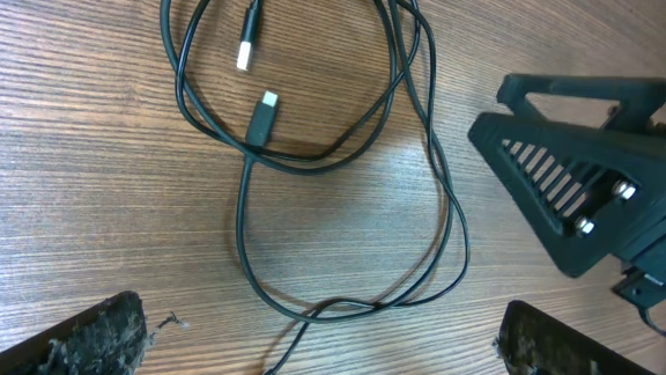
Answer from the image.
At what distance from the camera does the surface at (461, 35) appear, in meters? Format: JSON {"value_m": 0.26}
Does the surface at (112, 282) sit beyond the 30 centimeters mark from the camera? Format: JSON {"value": false}
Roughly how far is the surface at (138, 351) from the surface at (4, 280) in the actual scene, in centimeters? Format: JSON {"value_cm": 13}
